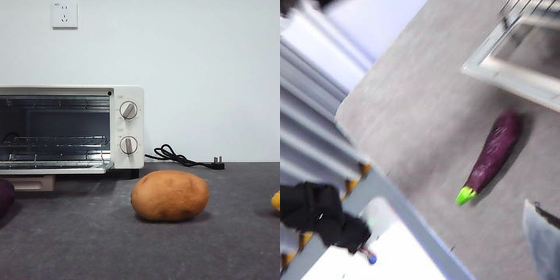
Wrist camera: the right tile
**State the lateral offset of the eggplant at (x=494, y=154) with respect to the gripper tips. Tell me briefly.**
From here, 13.4 centimetres to the right.

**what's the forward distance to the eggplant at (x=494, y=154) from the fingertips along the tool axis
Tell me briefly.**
38.1 centimetres from the fingertips.

